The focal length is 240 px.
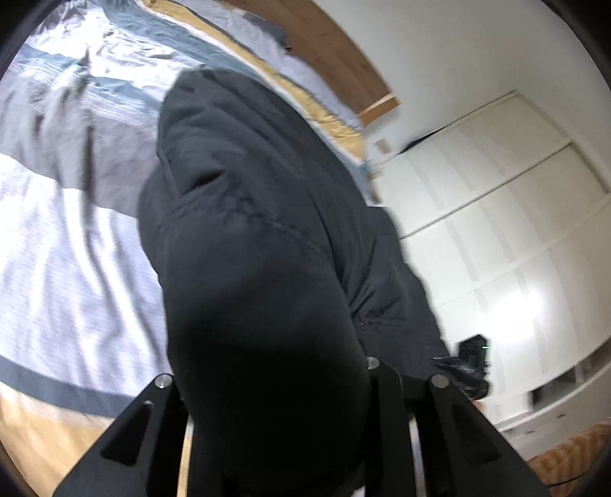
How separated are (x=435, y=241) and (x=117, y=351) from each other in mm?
1745

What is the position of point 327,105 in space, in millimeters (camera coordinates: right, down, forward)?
(143, -866, 1125)

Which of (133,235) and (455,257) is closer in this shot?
(133,235)

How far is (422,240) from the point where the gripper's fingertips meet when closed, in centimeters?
167.9

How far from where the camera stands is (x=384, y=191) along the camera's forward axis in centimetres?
190.9

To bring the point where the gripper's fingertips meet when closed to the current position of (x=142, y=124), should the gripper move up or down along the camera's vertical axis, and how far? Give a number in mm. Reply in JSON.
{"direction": "up", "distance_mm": 232}

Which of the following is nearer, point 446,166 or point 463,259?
point 463,259

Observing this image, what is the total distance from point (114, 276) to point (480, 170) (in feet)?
6.687

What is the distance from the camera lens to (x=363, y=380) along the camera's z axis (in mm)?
74

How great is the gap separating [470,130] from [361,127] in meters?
1.106

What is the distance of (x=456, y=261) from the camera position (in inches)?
52.19

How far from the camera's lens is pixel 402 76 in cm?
122.4

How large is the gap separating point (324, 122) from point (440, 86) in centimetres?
117.4

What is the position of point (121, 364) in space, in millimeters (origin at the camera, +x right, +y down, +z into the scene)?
(-152, 90, 138)

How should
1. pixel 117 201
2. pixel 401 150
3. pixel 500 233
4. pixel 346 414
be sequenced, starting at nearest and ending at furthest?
pixel 346 414, pixel 117 201, pixel 500 233, pixel 401 150

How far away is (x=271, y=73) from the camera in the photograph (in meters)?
0.861

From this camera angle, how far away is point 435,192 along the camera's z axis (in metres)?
1.558

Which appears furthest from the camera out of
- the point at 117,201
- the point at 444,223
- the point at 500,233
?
the point at 444,223

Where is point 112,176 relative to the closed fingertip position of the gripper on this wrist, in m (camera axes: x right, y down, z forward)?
(-0.216, -0.127, 0.059)

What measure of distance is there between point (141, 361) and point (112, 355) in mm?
28

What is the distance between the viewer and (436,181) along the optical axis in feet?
5.160

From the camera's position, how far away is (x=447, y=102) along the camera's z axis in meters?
1.383

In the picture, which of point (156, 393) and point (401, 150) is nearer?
point (156, 393)

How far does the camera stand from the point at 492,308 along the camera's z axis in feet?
3.460

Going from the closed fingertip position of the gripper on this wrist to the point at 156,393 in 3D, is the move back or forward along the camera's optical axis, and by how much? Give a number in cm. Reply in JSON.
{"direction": "back", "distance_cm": 6.7}

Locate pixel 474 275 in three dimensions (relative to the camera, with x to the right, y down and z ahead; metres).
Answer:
(1.103, 0.115, 1.208)

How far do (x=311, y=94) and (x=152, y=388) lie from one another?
134.5 centimetres
